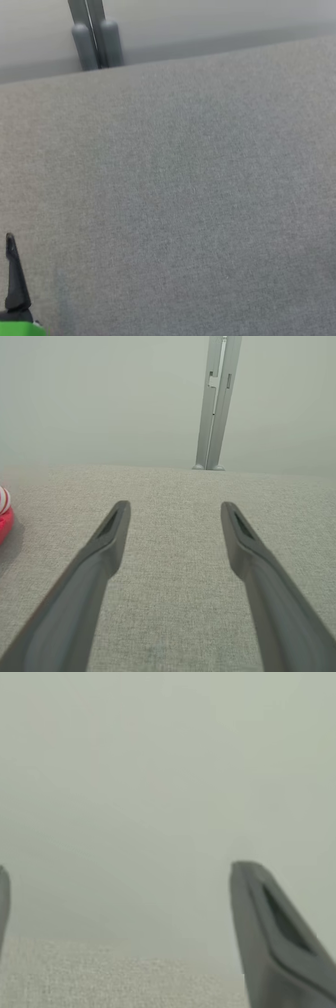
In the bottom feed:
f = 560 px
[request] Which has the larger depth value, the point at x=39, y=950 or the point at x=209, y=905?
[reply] the point at x=209, y=905
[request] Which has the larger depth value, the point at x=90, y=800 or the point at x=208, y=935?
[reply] the point at x=208, y=935
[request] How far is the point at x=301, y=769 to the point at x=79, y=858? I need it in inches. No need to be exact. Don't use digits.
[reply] twelve inches
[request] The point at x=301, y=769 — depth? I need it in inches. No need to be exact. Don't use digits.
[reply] twenty-nine inches
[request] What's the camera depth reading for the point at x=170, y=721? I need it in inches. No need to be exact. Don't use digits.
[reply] twenty-six inches
